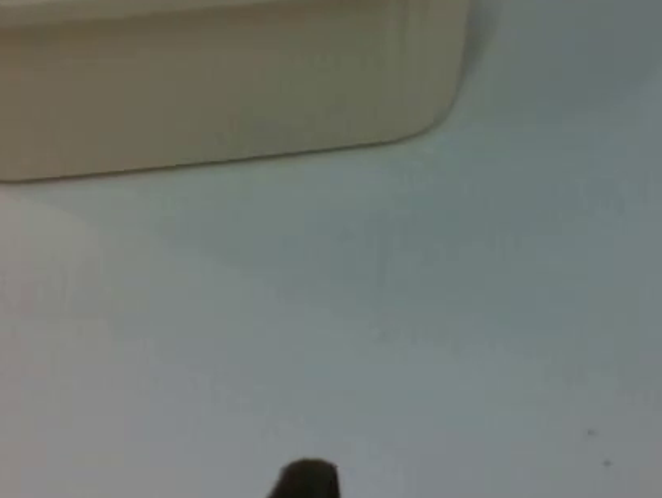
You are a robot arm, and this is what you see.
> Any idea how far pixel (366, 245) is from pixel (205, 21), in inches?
5.7in
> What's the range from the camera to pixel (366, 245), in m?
0.535m
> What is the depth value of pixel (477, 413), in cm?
45.6cm
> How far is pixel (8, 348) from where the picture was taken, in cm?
51.0cm
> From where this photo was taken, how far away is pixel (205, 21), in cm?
49.2cm
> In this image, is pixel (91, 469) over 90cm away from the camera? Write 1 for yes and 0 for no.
0
